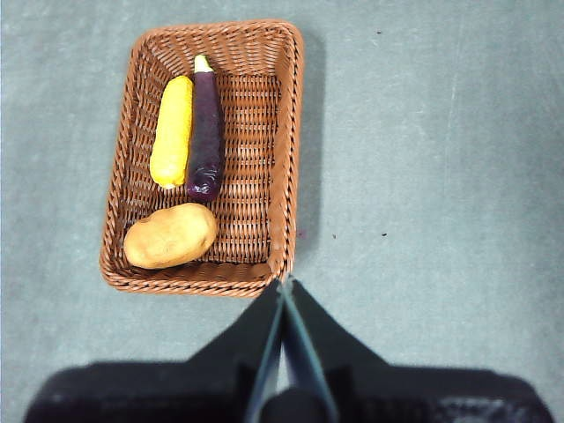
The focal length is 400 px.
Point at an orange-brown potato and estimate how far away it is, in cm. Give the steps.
Pixel: (169, 236)
Opposite edges: (124, 248), (217, 225)
Size in the image = sqrt((217 - 124)**2 + (248 - 225)**2) = 96 px
True size ~ 9.1 cm
Depth = focal length * true size / size in the image = 400 * 9.1 / 96 = 37.9 cm
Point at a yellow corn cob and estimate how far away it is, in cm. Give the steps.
Pixel: (172, 131)
Opposite edges: (164, 188), (181, 76)
Size in the image = sqrt((181 - 164)**2 + (188 - 76)**2) = 113 px
True size ~ 13.1 cm
Depth = focal length * true size / size in the image = 400 * 13.1 / 113 = 46.4 cm
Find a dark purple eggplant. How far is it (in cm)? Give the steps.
Pixel: (204, 132)
Opposite edges: (202, 202), (211, 72)
Size in the image = sqrt((211 - 202)**2 + (202 - 72)**2) = 130 px
True size ~ 14.8 cm
Depth = focal length * true size / size in the image = 400 * 14.8 / 130 = 45.5 cm
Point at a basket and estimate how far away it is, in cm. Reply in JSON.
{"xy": [286, 132], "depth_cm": 40.5}
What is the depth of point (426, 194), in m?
0.43
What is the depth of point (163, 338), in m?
0.43
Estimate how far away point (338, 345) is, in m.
0.09
